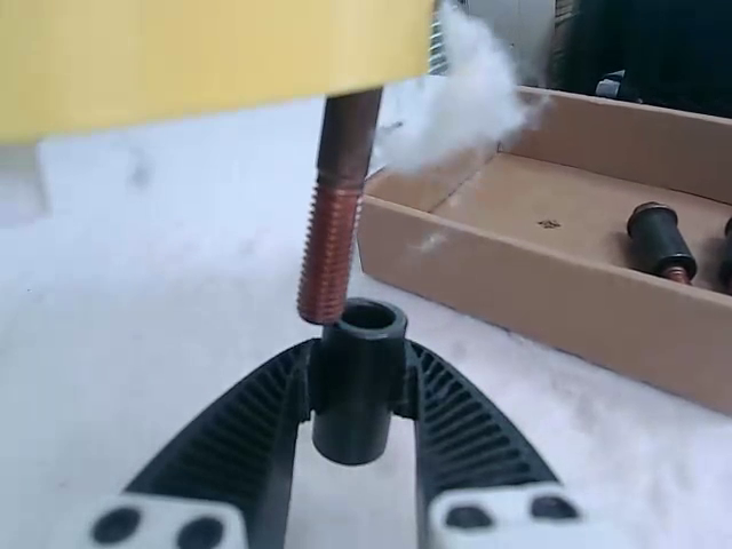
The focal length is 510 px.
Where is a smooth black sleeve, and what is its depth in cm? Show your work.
Position in the image: (357, 395)
Endpoints: (351, 465), (363, 299)
Span in pixels = √((363 - 351)² + (465 - 299)²) = 166 px
True span ≈ 4.0 cm
Depth = focal length × true span / span in pixels = 510 × 4.0 / 166 = 12.3 cm
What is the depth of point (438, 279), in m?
0.204
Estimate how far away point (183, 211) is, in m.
0.296
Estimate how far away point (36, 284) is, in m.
0.248
